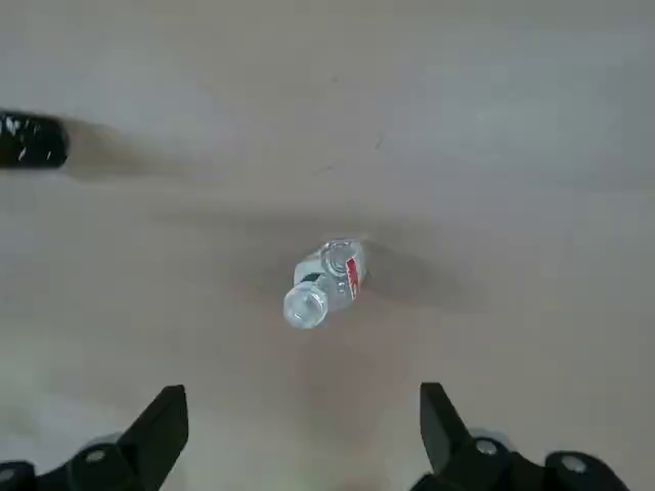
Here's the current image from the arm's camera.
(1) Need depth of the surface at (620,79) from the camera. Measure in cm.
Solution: 43.6 cm
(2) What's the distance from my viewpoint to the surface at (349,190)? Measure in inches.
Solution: 21.0 in
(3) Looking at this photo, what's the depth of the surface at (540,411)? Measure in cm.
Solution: 52.8 cm
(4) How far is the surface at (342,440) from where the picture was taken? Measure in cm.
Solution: 61.1 cm
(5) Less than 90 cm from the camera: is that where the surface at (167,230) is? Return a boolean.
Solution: true
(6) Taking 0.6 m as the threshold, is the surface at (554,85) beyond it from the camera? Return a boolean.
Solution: false
